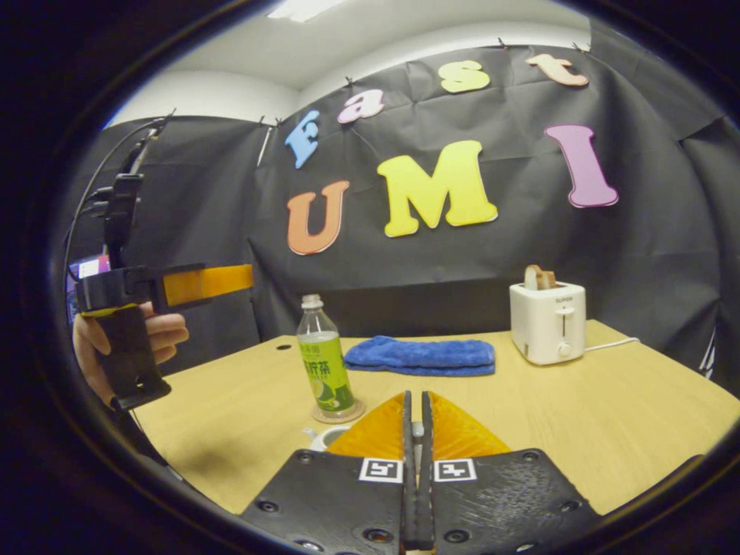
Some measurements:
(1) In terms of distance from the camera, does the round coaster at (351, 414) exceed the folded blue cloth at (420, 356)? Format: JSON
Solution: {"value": false}
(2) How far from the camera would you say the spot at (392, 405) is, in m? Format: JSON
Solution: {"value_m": 0.117}
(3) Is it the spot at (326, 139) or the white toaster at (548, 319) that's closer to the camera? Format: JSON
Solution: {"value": "white toaster at (548, 319)"}
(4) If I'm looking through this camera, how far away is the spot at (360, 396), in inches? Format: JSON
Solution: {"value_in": 15.7}
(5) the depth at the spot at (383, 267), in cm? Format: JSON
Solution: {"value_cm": 76.0}
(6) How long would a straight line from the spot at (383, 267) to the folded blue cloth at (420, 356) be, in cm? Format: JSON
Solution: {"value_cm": 36.2}
